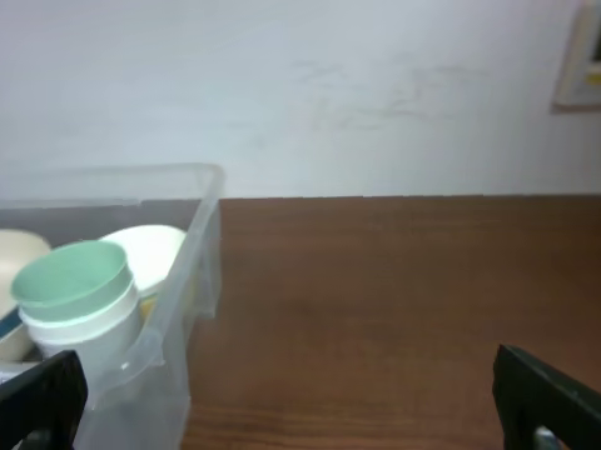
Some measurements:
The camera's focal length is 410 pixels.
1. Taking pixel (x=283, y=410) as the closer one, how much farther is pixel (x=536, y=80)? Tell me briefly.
By about 0.242 m.
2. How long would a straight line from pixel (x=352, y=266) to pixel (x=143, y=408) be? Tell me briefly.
Roughly 0.303 m in a straight line.
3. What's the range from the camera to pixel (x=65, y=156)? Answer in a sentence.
The depth is 0.637 m.
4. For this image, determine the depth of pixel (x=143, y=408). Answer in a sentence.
I'd estimate 0.235 m.
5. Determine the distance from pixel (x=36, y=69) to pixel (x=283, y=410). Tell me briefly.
Looks like 0.590 m.
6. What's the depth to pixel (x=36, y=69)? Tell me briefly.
Estimated at 0.574 m.
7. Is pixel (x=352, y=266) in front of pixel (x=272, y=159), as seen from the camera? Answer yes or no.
yes
